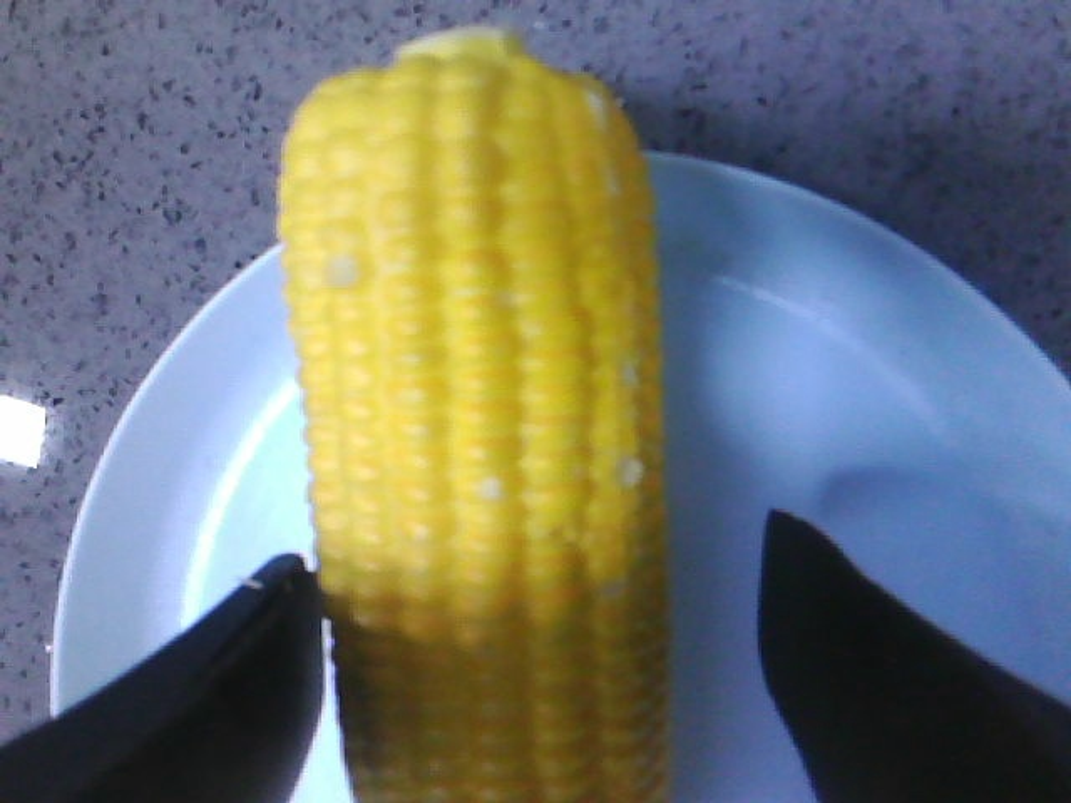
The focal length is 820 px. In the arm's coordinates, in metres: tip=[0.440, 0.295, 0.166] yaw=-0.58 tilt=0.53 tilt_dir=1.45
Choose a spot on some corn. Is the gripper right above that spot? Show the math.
Corn: pixel (466, 226)
Spot straight below the gripper: (551, 608)
Gap right in the picture ≈ -0.001 m
Gap up in the picture ≈ 0.047 m
Picture right, in the arm's axes = (cos(yaw), sin(yaw)) = (cos(-0.58), sin(-0.58)) = (0.836, -0.548)
Picture up, in the arm's axes = (-sin(yaw), cos(yaw)) = (0.548, 0.836)
Move = gap right × picture right + gap up × picture up = -0.001 × (0.836, -0.548) + 0.047 × (0.548, 0.836) = (0.025, 0.040) m
New position = tip + move = (0.440, 0.295) + (0.025, 0.040) = (0.465, 0.335) m
Distance to move = √(0.025² + 0.040²) = 0.047 m
Lined up (within 0.02 m)? 0.047 ≥ 0.02, so no
